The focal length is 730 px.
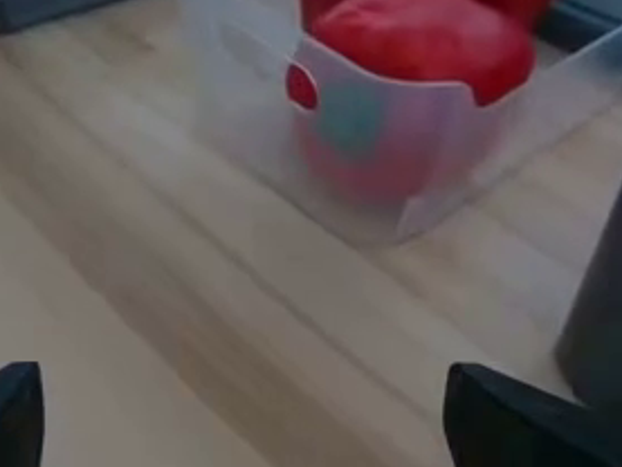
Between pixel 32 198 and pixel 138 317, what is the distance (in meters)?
0.080

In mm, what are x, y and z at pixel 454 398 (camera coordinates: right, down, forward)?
(20, 24, 110)

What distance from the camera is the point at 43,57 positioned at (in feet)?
1.214

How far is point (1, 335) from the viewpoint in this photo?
0.815 feet

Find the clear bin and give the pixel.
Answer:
(445, 25)

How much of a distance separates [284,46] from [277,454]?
0.469 feet

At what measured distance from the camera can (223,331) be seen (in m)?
0.261

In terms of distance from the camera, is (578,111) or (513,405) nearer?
(513,405)

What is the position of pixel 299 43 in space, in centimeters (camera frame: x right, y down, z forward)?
(-0.5, -6.6, 26.2)

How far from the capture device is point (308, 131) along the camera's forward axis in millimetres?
287

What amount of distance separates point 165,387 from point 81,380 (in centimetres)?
2.9

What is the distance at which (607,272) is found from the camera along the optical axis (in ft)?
0.749

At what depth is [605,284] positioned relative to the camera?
0.231 metres

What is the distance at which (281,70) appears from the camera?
0.277 m

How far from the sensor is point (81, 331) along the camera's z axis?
25.4 centimetres

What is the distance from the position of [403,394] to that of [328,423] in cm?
2.8

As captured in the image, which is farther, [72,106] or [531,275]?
[72,106]

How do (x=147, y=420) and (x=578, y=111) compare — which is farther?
(x=578, y=111)
